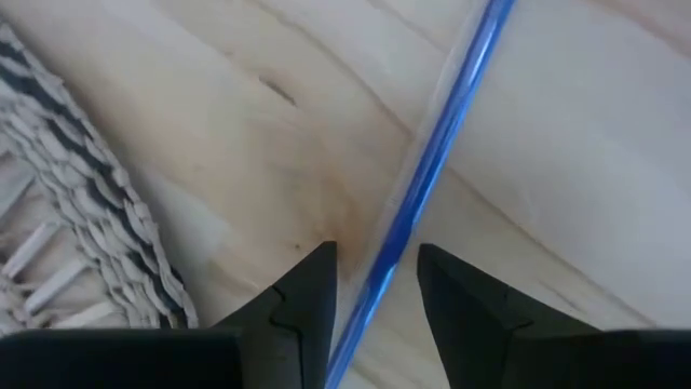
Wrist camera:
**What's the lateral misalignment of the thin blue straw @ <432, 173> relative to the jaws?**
right 1.3 cm

